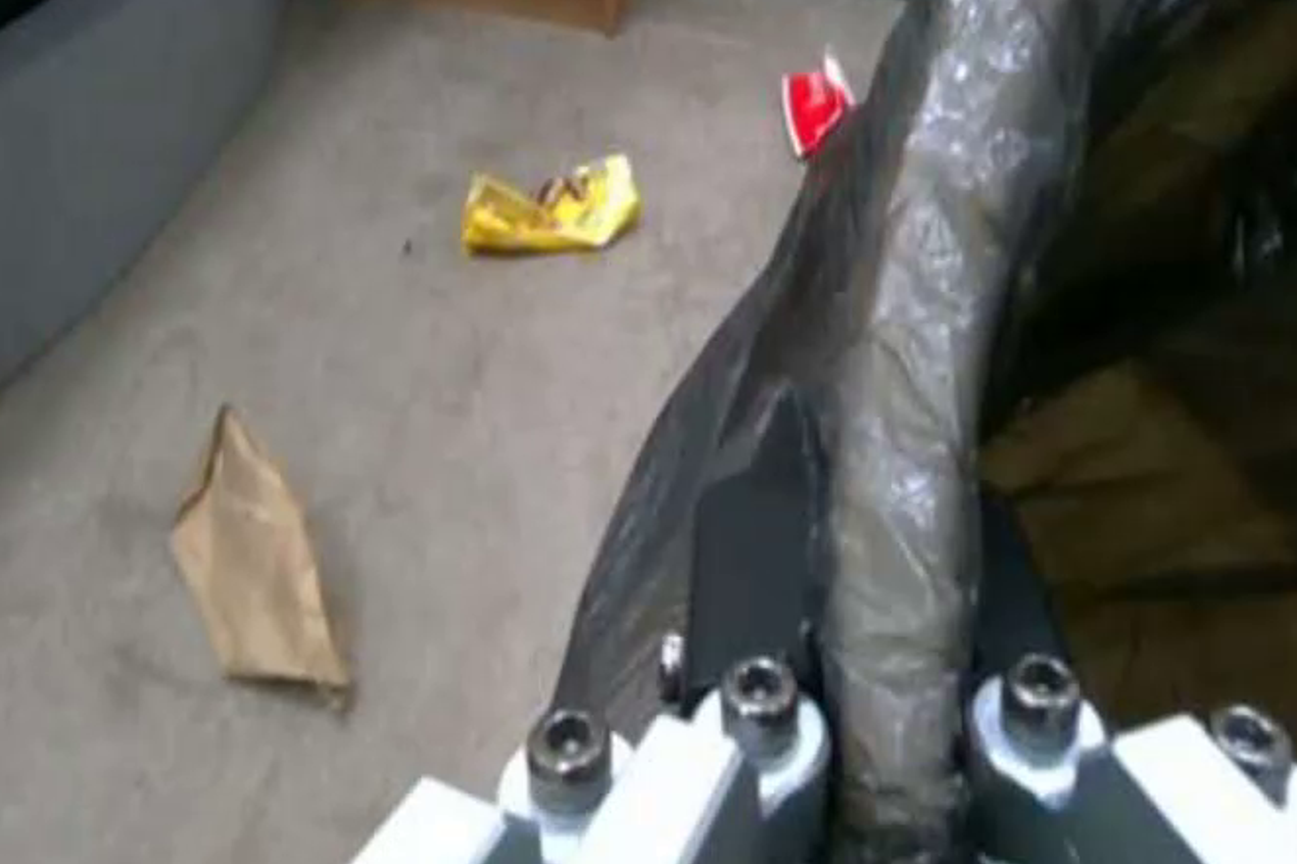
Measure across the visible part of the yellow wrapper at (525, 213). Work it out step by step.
True size ≈ 18.3 cm
Opposite edges: (464, 222), (640, 197)
Apparent size = sqrt((640 - 464)^2 + (222 - 197)^2) = 178 px
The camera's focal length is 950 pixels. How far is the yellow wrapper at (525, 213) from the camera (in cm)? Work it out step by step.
Depth = focal length * true size / apparent size = 950 * 18.3 / 178 = 97.7 cm
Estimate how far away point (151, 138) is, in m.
0.860
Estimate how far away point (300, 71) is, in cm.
112.9
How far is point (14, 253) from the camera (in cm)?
72.3
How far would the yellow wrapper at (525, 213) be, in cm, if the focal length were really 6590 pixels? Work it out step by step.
Depth = focal length * true size / apparent size = 6590 * 18.3 / 178 = 677.5 cm
